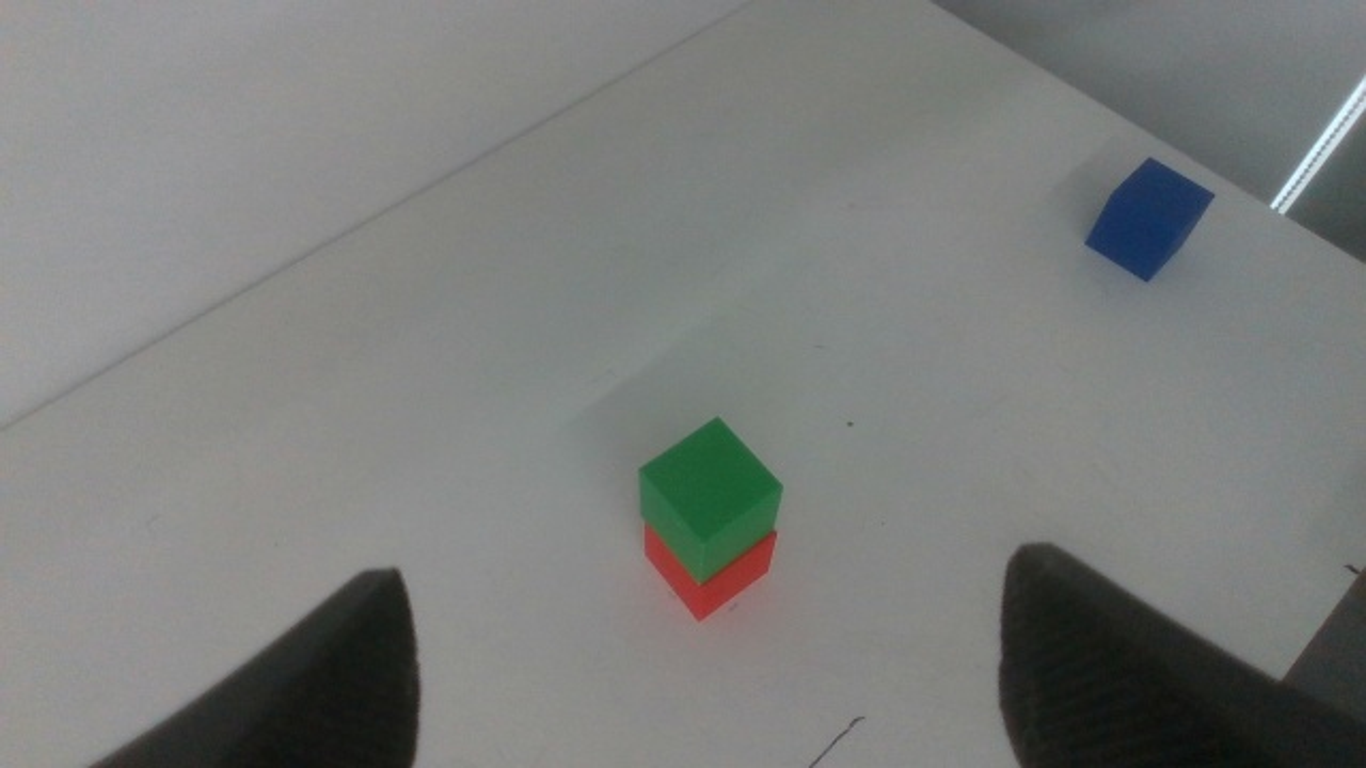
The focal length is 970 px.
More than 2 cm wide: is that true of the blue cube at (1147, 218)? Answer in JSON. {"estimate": true}
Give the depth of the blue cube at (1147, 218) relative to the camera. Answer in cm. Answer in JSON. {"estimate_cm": 62.7}
